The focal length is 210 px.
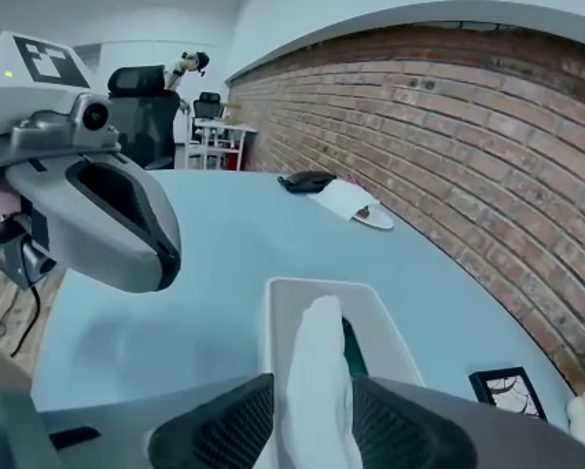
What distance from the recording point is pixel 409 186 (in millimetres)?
630

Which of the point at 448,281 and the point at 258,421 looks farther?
the point at 448,281

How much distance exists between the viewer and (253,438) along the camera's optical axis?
0.065 meters

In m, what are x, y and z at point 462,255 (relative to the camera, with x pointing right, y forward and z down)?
(0.466, 0.468, 0.040)

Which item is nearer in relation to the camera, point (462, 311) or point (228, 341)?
point (228, 341)

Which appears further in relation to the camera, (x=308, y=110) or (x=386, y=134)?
(x=308, y=110)

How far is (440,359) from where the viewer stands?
0.207 metres

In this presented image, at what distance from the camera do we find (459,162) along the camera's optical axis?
0.480 m

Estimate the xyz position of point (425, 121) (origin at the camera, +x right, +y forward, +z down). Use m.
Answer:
(0.409, 0.568, -0.377)

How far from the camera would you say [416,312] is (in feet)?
0.915

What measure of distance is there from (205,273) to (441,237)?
0.615 m

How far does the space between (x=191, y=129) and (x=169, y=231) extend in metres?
3.697

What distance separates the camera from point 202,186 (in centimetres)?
52.8

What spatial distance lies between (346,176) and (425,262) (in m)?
0.580

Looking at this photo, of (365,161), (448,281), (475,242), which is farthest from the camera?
(365,161)

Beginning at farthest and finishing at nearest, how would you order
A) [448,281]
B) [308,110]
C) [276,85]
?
[276,85]
[308,110]
[448,281]

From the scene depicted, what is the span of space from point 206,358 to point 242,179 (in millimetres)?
539

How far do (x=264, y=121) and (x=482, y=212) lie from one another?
6.329 feet

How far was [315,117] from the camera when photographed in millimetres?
1142

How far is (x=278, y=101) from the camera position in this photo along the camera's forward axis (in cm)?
161.5

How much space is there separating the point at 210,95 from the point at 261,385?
4177 mm

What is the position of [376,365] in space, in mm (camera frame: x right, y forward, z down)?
(68, 137, 104)

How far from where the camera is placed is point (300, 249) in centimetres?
36.2
